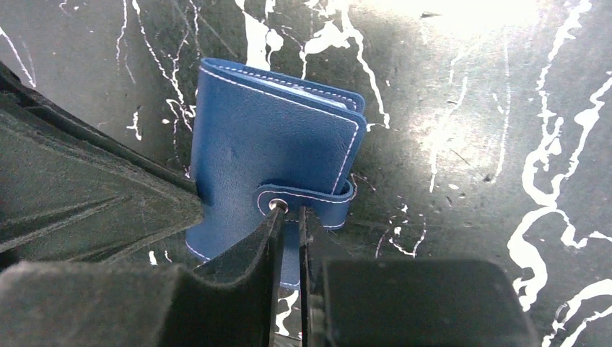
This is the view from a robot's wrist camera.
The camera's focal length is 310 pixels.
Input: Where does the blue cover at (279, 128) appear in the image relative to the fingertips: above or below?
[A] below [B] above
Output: B
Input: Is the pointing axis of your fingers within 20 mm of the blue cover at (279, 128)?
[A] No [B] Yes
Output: A
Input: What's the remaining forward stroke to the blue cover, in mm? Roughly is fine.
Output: 17 mm.
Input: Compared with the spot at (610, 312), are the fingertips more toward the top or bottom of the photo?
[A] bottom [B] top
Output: B
